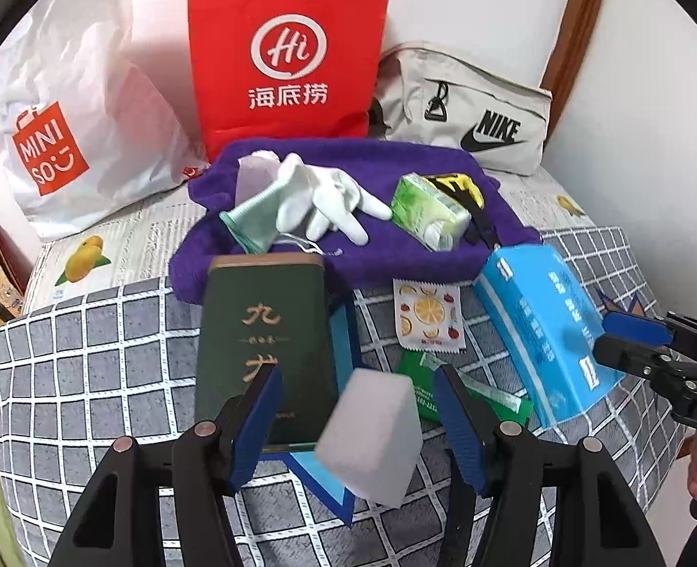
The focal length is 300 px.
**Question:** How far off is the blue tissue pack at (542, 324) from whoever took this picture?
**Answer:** 0.193 m

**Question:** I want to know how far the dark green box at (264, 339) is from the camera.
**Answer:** 0.156 m

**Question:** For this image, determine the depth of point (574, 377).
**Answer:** 0.166 m

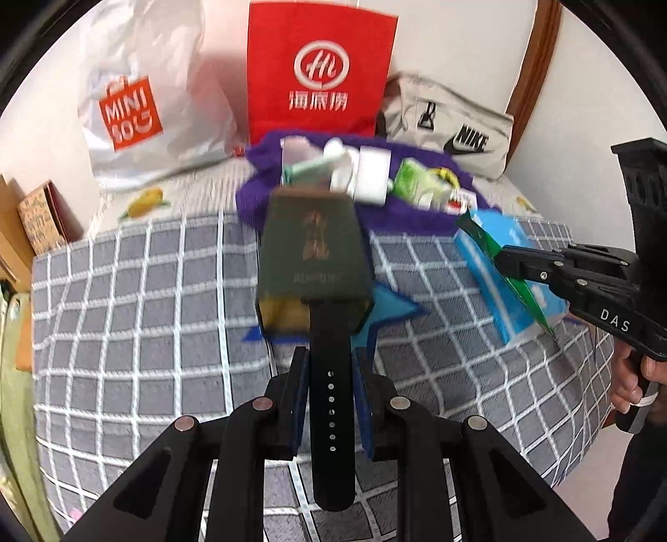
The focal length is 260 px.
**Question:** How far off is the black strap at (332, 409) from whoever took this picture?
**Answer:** 0.104 m

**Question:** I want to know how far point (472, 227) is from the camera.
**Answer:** 0.170 m

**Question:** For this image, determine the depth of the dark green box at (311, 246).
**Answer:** 0.182 m

